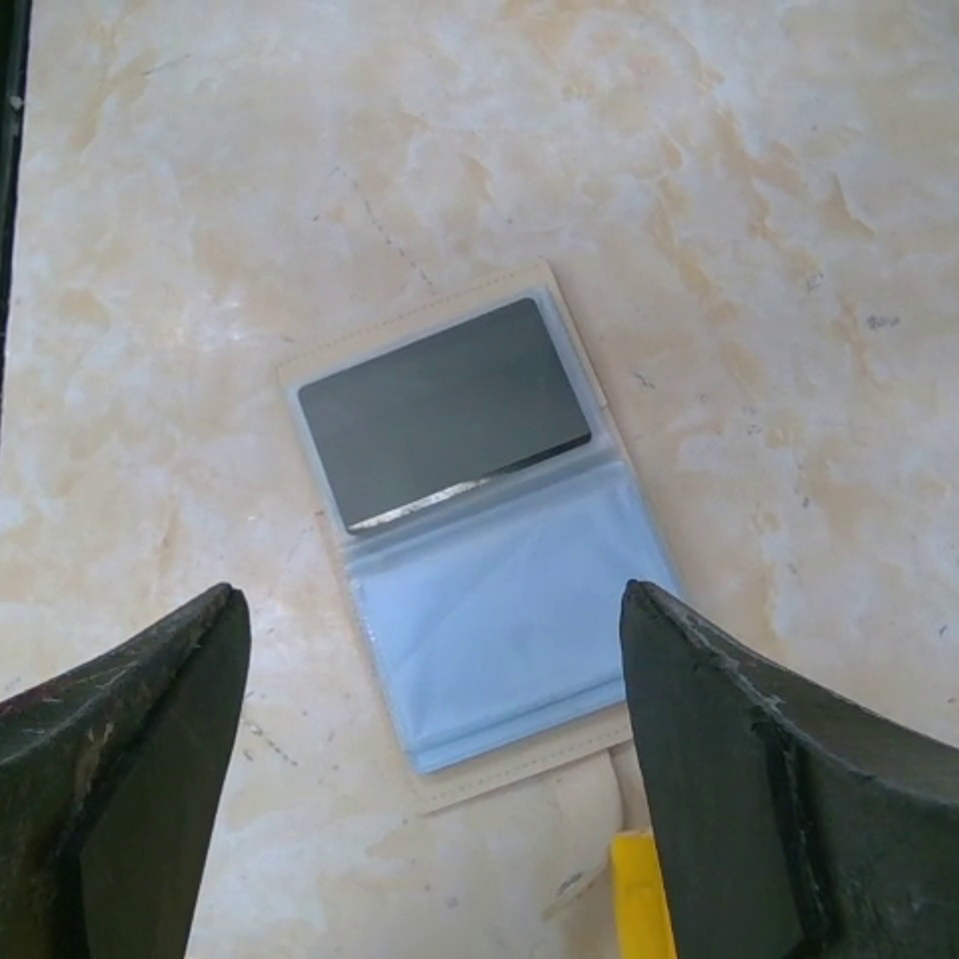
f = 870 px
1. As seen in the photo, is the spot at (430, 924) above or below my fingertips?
The spot at (430, 924) appears below the fingertips in the photo.
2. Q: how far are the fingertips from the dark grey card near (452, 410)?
I estimate 5.6 in.
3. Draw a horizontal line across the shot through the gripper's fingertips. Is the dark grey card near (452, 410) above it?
Yes.
